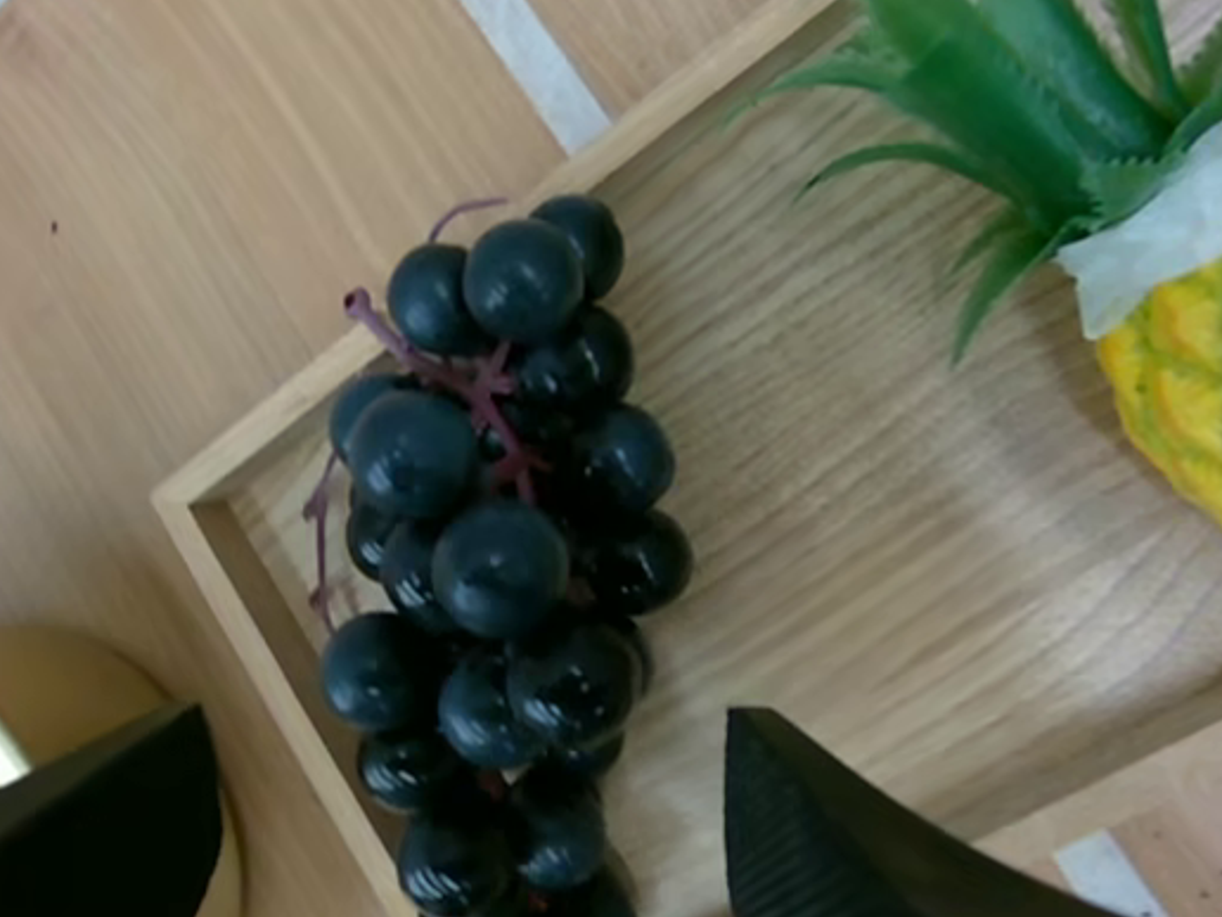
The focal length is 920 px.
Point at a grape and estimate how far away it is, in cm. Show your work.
Location: (496, 579)
Opposite edges: (450, 619), (549, 520)
Size in the image = √((549 - 450)² + (619 - 520)²) = 140 px
Actual size ≈ 2.1 cm
Distance from the camera = focal length × actual size / size in the image = 920 × 2.1 / 140 = 13.8 cm
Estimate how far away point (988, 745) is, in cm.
18.3
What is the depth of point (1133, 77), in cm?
13.1
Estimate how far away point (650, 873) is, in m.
0.205
